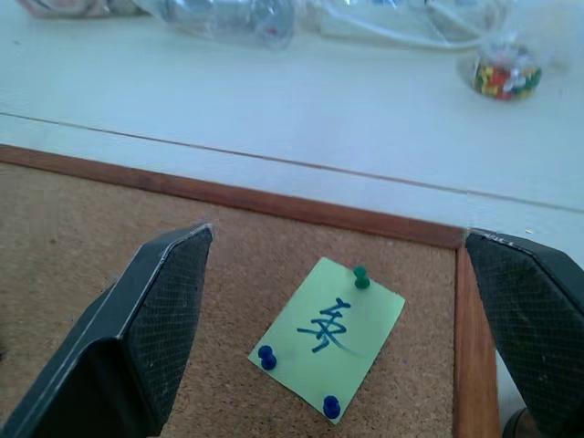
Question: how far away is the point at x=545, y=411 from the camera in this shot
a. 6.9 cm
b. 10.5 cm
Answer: a

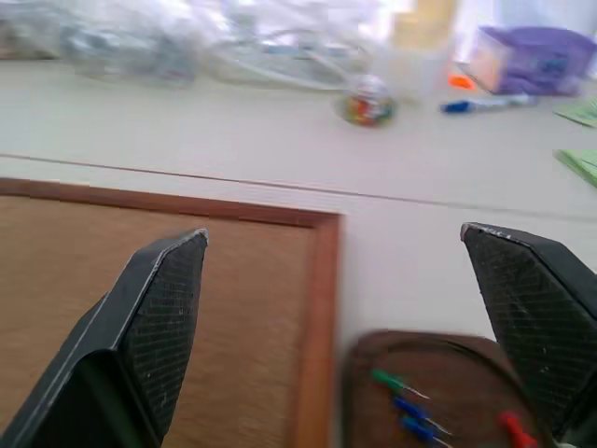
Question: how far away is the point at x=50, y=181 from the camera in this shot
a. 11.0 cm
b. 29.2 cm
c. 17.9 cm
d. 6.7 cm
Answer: b

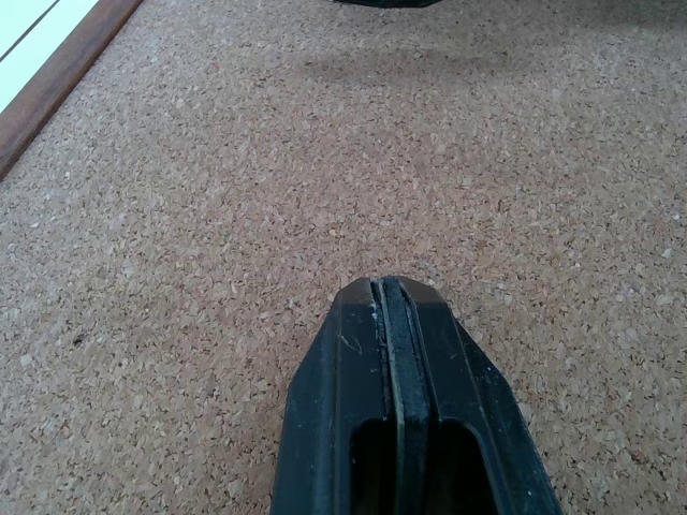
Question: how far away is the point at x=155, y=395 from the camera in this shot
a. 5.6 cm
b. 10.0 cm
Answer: b

